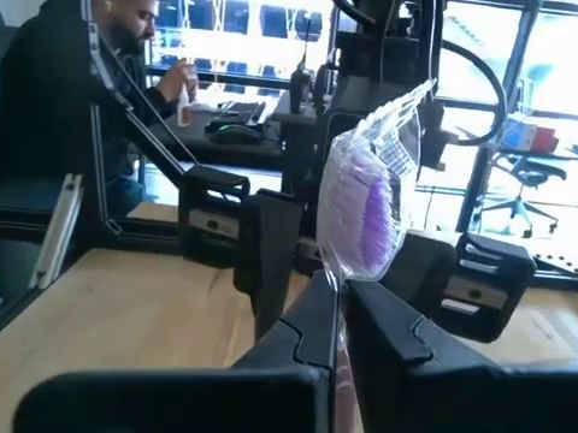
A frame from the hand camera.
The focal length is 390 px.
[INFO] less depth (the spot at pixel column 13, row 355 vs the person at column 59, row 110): The spot at pixel column 13, row 355.
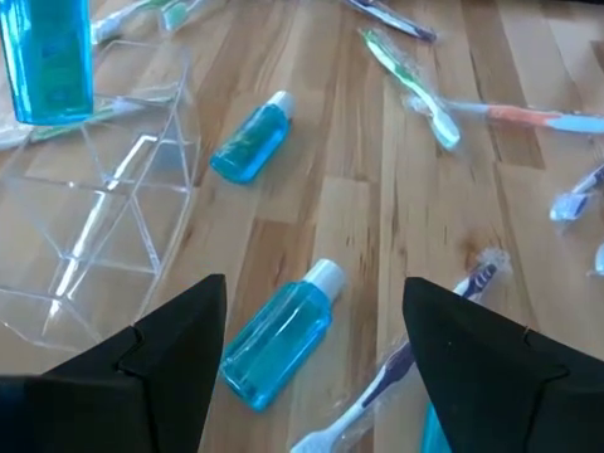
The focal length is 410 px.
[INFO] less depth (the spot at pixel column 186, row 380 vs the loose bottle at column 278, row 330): The spot at pixel column 186, row 380.
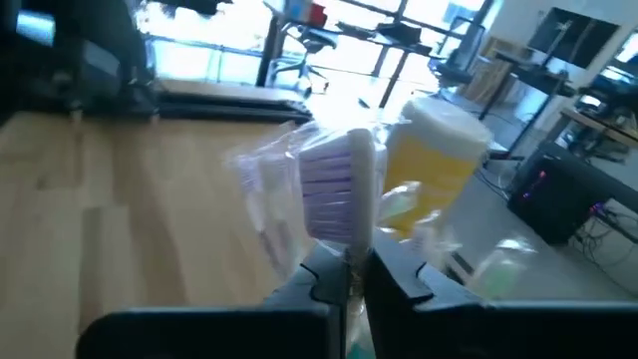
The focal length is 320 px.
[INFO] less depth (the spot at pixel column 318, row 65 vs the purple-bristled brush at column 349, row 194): The purple-bristled brush at column 349, row 194.
